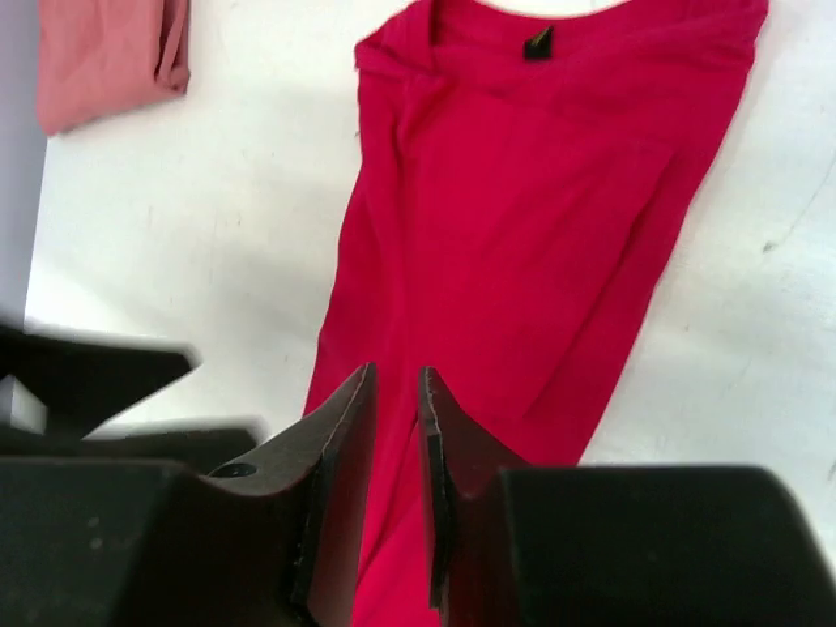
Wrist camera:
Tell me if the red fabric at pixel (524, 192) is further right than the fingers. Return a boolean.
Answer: True
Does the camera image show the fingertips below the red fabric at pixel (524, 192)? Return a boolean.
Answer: True
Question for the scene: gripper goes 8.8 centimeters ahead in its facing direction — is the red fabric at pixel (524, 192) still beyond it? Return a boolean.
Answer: True
